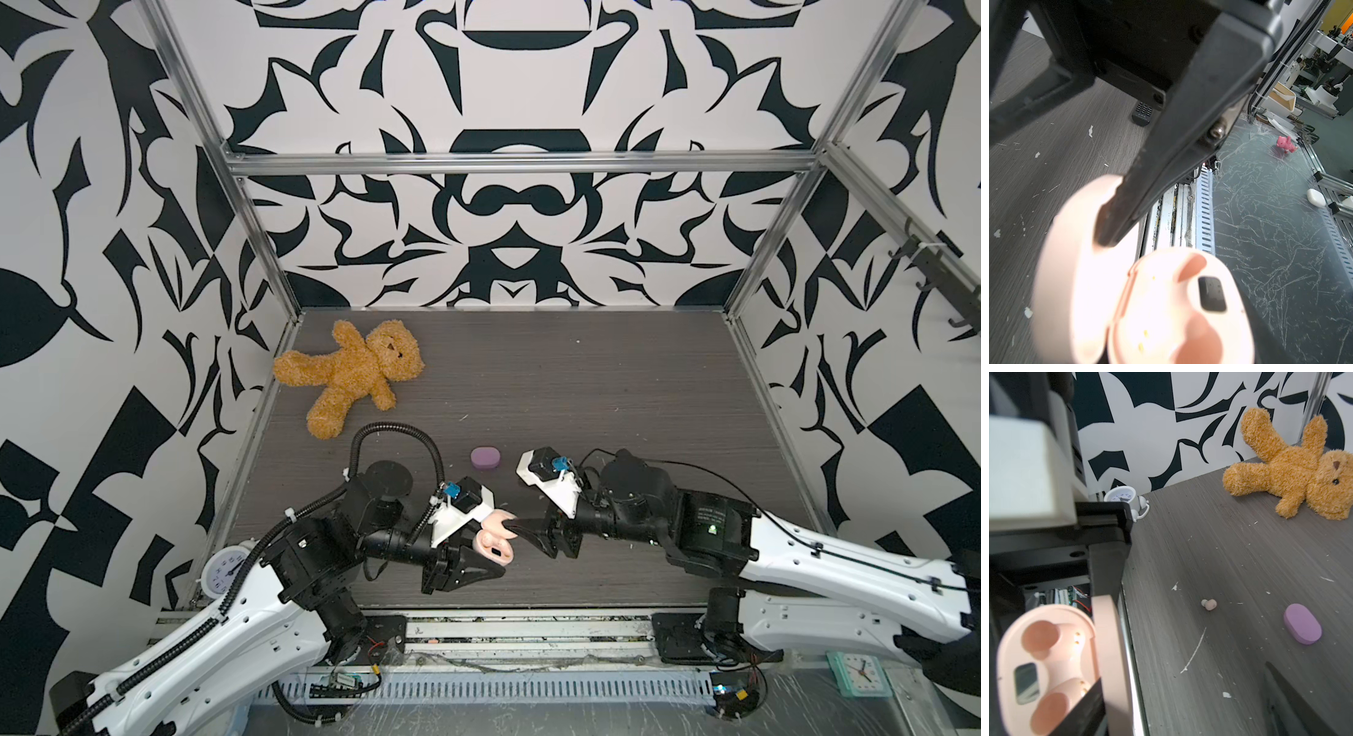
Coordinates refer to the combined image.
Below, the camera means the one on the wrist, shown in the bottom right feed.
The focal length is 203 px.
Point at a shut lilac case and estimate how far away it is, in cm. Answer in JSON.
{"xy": [1302, 624], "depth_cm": 31.8}
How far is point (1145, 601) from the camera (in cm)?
39.8
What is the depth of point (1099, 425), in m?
0.514
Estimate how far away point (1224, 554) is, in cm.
44.7
